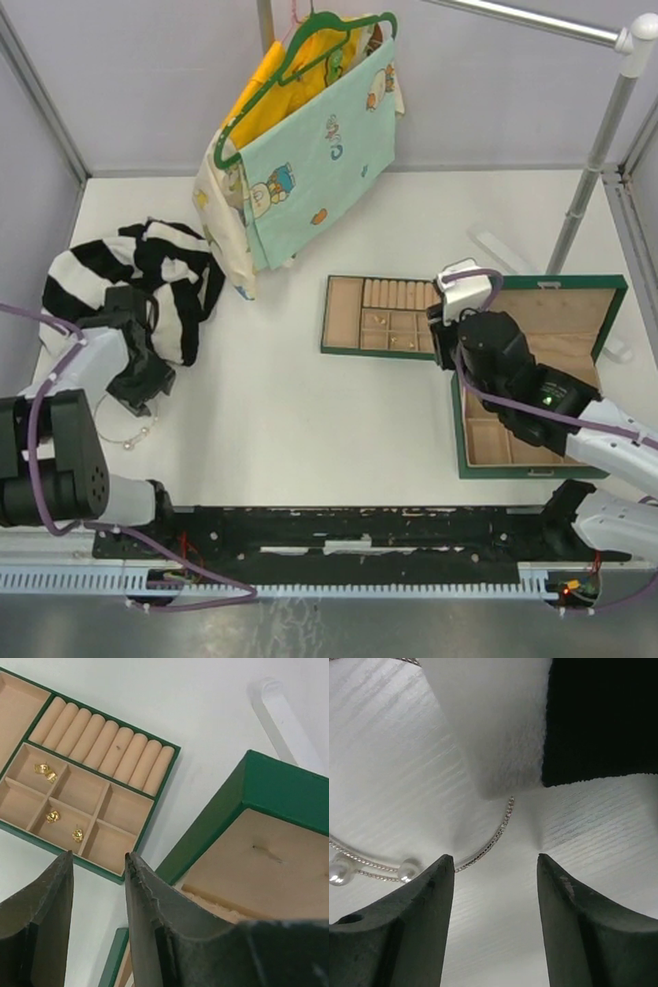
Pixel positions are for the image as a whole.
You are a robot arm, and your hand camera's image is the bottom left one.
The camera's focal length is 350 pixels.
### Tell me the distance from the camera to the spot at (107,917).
Maybe 0.320 m.

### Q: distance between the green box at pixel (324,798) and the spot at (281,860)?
It comes to 0.044 m.

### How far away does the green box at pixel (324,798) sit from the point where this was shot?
I'd estimate 0.147 m.

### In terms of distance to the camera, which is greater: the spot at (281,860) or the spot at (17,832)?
Looks like the spot at (17,832).

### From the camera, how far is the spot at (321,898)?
That's 0.211 m.

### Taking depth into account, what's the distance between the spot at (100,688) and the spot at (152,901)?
Around 0.359 m, point to point.

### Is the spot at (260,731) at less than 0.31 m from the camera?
No

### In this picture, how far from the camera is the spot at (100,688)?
0.395 m from the camera.

